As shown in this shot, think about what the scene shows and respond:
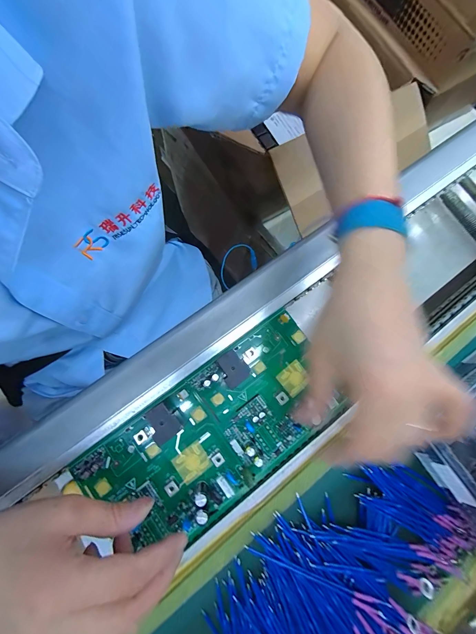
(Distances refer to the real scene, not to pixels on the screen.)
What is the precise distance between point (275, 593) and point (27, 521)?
0.671 ft

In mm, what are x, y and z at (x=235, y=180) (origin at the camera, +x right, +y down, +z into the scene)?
(-5, -249, 485)

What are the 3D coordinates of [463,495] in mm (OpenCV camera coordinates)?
(182, 144, 214)

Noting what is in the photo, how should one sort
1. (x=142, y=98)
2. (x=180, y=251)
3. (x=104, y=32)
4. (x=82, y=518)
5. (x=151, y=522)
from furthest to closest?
(x=180, y=251) → (x=151, y=522) → (x=82, y=518) → (x=142, y=98) → (x=104, y=32)

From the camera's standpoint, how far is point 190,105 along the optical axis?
19.1 centimetres

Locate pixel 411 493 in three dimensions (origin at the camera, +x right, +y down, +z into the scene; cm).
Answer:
(16.6, 16.9, 25.3)

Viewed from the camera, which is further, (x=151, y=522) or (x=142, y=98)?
(x=151, y=522)

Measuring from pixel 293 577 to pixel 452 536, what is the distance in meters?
0.161

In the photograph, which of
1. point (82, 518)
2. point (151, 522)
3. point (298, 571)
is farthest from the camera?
point (151, 522)

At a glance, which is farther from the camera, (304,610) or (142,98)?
(304,610)

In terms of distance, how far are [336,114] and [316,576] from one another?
0.373 metres

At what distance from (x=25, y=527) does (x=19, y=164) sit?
8.10 inches

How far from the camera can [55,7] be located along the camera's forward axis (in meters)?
0.119

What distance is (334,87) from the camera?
0.201 m

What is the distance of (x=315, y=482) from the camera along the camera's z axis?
0.812 ft

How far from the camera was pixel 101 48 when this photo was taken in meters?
0.131

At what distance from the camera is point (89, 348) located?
1.105 ft

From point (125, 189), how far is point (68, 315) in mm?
116

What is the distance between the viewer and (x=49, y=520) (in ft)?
0.542

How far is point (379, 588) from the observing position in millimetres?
227

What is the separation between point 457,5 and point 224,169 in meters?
0.429

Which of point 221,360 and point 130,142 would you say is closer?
point 130,142

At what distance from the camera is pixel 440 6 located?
42.5 cm
